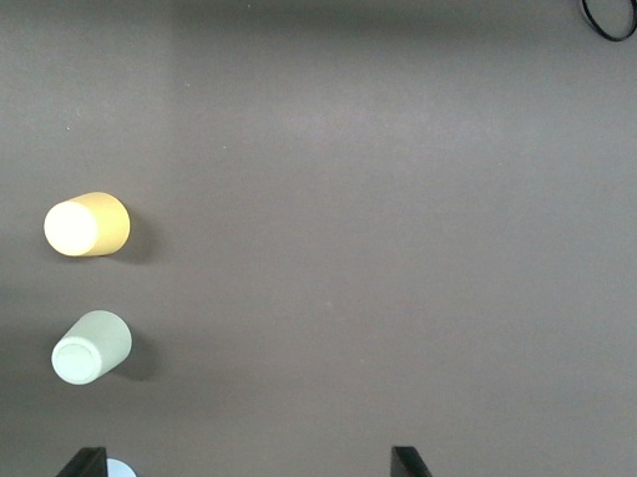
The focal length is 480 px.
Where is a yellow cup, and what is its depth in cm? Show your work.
Pixel: (86, 224)
Edges: (82, 196), (91, 255)
Size in pixels = sqrt((91 - 82)^2 + (255 - 196)^2) = 60 px
Actual size ≈ 6.3 cm
Depth = focal length * actual size / size in pixels = 480 * 6.3 / 60 = 50.4 cm
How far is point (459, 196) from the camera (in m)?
0.574
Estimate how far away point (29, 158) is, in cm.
56.4
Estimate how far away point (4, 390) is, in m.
0.628
